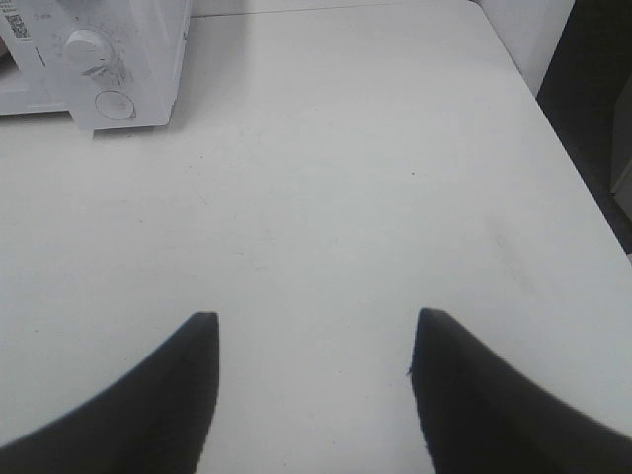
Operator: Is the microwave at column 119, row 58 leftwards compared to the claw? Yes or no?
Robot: yes
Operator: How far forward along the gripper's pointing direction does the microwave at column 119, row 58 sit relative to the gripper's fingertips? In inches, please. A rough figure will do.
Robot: 15 in
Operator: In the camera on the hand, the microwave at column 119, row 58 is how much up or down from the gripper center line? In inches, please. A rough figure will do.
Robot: up: 2 in
